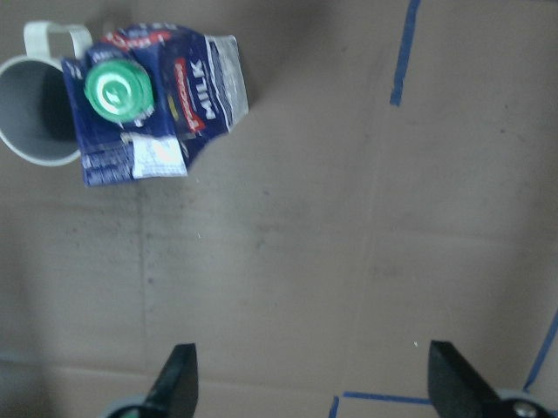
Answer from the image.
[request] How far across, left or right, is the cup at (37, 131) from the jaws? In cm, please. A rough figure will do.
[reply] 23 cm to the left.
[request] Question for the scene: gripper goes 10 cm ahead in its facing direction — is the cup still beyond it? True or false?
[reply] True.
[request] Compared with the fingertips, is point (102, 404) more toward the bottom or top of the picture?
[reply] Bottom.
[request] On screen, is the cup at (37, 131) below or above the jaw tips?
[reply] Above.
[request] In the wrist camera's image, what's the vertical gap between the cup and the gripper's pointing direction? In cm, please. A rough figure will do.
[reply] 11 cm up.
